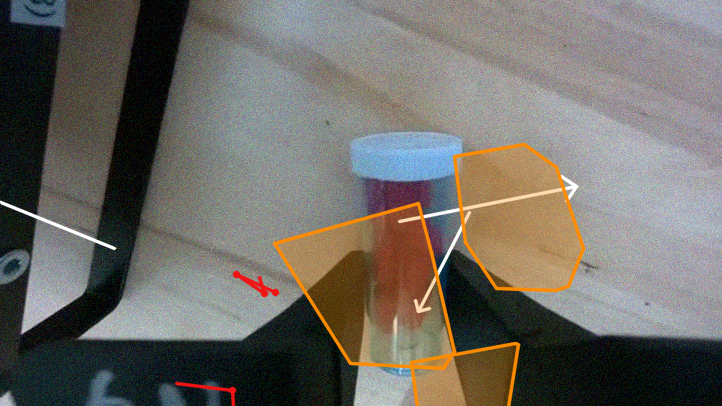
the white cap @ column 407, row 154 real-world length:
27 mm.
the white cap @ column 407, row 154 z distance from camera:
83 mm.
